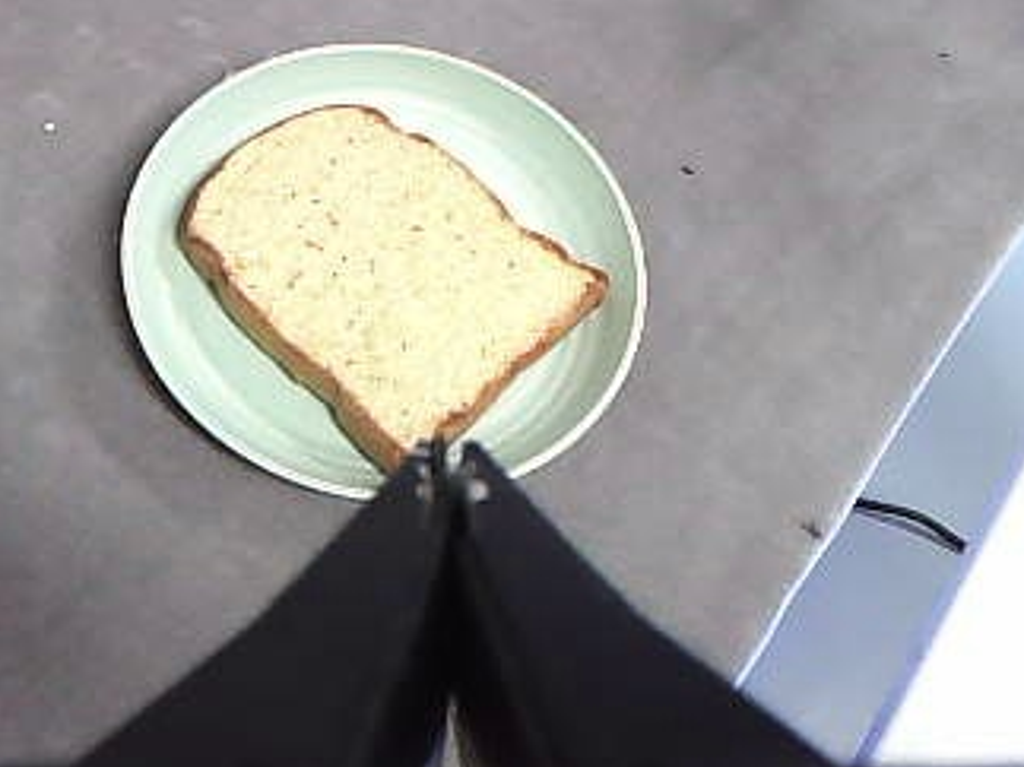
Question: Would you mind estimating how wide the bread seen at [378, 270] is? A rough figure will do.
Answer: 14 cm

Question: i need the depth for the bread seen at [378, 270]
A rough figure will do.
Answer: 55 cm

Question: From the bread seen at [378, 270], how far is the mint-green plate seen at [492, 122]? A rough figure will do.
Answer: 10 cm

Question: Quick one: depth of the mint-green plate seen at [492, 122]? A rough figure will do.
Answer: 61 cm

